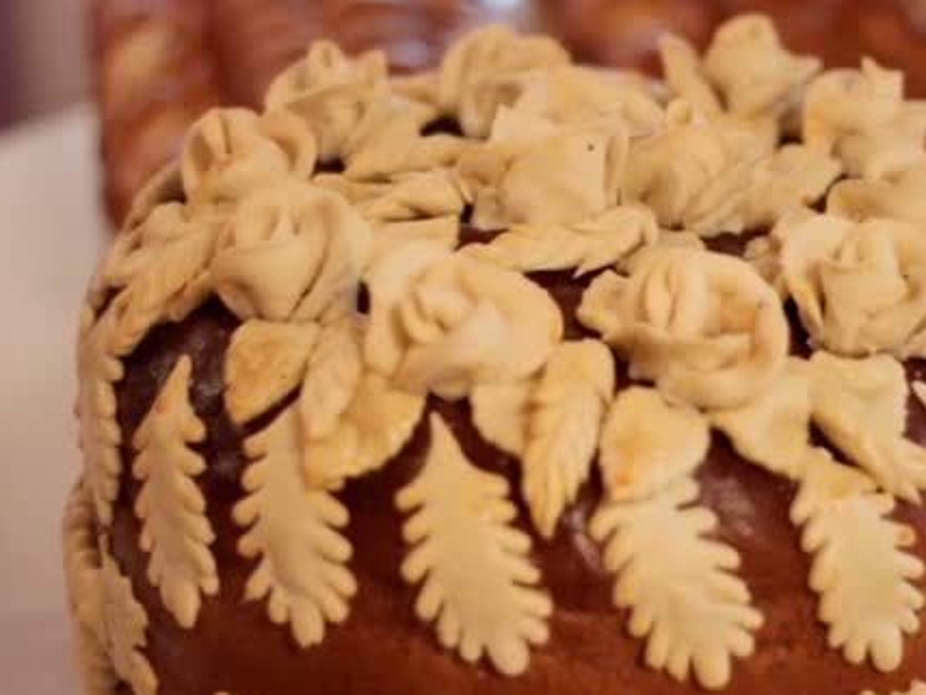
How far are the baked dough ornament @ (174, 501) and the dough rose @ (691, 323) from each other, in meters?
Answer:
0.13
How long do you think the dough rose @ (691, 323) is, in meters?
Answer:
0.05
